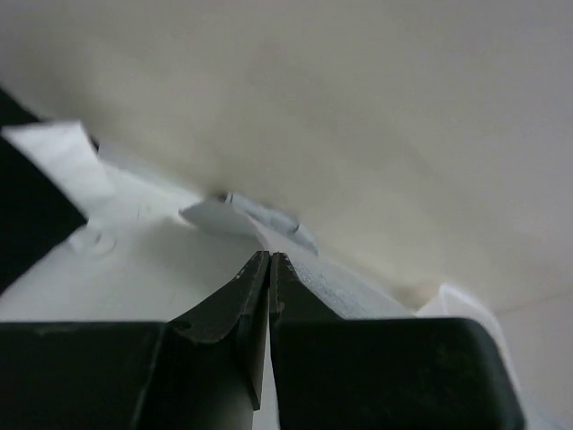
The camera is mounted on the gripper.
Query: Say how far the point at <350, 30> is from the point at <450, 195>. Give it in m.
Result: The straight-line distance between the point at <350, 30> and the point at <450, 195> is 0.309 meters.
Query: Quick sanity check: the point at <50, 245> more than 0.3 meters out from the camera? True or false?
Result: true
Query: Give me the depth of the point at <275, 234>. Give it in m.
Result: The range from the camera to the point at <275, 234> is 0.655 meters.
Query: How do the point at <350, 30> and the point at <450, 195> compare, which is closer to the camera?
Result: Between the point at <350, 30> and the point at <450, 195>, the one more in the foreground is the point at <350, 30>.
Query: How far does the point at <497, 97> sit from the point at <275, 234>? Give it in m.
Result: The 3D distance between the point at <275, 234> and the point at <497, 97> comes to 0.398 meters.
